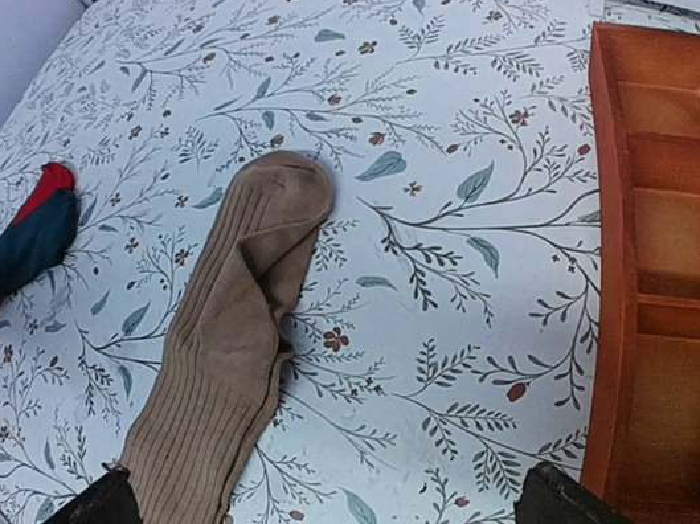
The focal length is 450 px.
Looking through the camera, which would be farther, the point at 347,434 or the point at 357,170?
the point at 357,170

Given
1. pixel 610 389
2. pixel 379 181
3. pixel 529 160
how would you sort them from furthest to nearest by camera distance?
pixel 379 181 > pixel 529 160 > pixel 610 389

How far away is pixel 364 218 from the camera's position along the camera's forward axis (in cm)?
27.4

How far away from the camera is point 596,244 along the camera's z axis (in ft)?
0.735

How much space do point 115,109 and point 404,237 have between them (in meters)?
0.367

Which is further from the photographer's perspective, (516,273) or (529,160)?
(529,160)

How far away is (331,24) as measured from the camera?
0.368 meters

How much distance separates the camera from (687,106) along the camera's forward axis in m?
0.231

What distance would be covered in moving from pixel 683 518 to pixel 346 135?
30.1cm

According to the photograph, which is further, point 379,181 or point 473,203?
point 379,181

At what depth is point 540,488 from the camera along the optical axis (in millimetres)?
87

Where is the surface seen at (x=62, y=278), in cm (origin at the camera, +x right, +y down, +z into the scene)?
(-25.4, 1.4, 34.4)

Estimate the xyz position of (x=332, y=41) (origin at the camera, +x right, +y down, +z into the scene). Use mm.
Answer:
(-13, -189, 357)

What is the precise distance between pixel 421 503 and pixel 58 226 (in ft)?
1.228

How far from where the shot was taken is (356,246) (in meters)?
0.268

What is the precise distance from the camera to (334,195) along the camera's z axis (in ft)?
0.945

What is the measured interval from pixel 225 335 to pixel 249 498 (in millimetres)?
94

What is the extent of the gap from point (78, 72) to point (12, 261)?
317mm

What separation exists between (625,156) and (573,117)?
8.3 centimetres

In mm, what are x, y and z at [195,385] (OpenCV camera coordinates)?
(-92, 74, 251)

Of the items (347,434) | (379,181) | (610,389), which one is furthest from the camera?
(379,181)

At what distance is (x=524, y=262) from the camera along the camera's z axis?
0.233 meters

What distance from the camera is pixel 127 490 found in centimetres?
8.9
